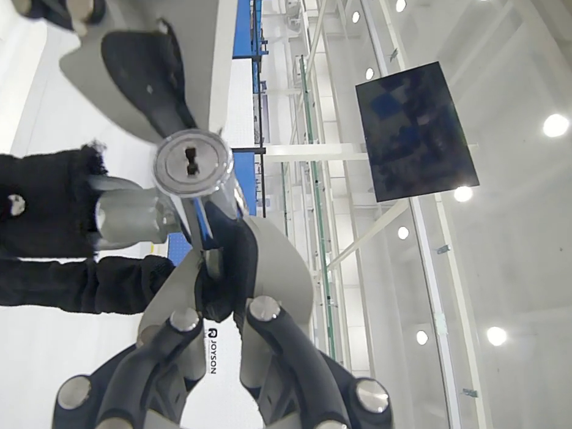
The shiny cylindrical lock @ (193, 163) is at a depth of 7.6 cm.
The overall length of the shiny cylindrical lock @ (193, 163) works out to 3.3 cm.
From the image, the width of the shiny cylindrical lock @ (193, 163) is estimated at 1.9 cm.
